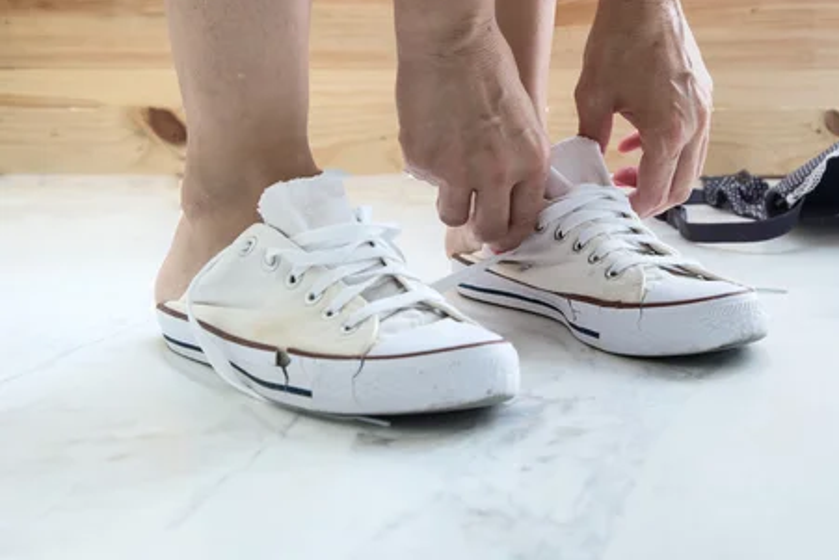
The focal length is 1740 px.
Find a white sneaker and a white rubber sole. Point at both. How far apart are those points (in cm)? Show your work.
White sneaker: at (333, 317), depth ≈ 114.1 cm
White rubber sole: at (358, 373), depth ≈ 111.1 cm
Gap across the image ≈ 3.9 cm
Depth gap = 114.1 − 111.1 = 3.0 cm
Total distance = √(gap across the image² + depth gap²) = √(3.9² + 3.0²) = 4.9 cm
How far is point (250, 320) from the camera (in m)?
1.174
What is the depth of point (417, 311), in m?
1.156
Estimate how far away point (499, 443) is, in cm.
108.6
